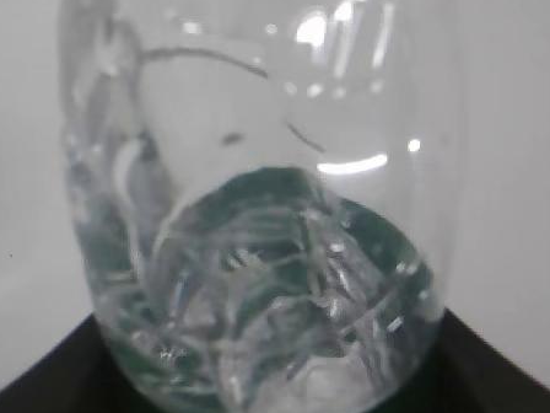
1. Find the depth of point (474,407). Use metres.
0.081
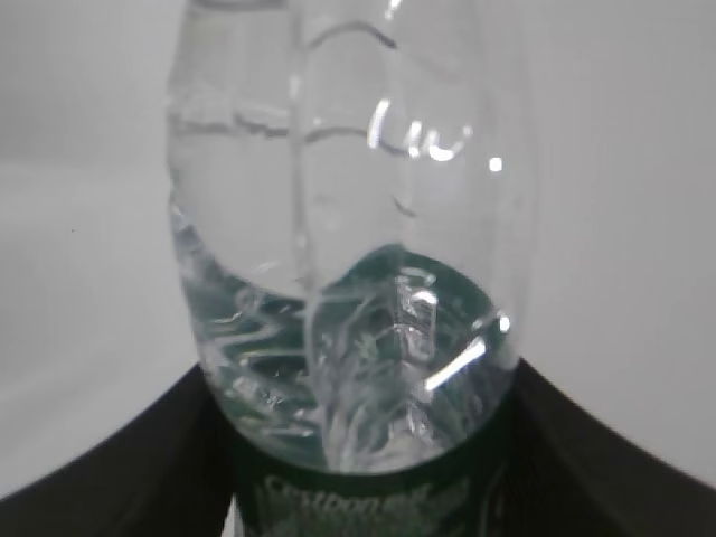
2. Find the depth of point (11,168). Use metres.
0.225
